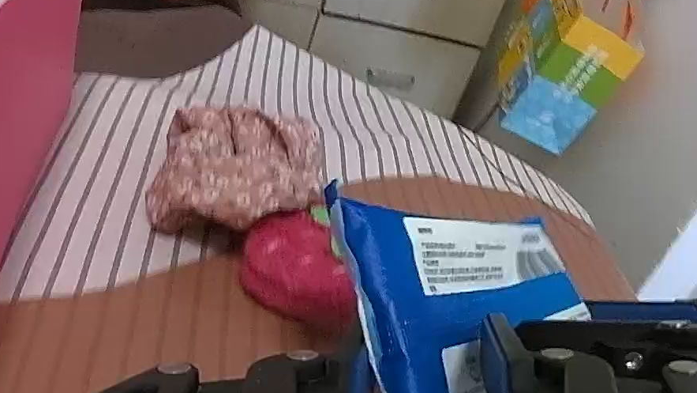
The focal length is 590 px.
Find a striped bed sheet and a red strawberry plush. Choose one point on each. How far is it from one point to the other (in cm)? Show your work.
Striped bed sheet: pixel (119, 218), depth: about 24.6 cm
Red strawberry plush: pixel (297, 270), depth: about 22.9 cm
Gap across the image: about 9.2 cm
Depth gap = 24.6 - 22.9 = 1.7 cm
Distance = sqrt(gap across the image^2 + depth gap^2) = sqrt(9.2^2 + 1.7^2) = 9.4 cm
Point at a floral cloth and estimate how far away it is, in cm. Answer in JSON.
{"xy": [233, 167], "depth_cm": 24.4}
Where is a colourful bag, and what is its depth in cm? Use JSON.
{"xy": [566, 74], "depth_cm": 73.7}
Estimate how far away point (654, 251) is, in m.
0.68
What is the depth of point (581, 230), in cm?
41.2
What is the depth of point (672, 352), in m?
0.13
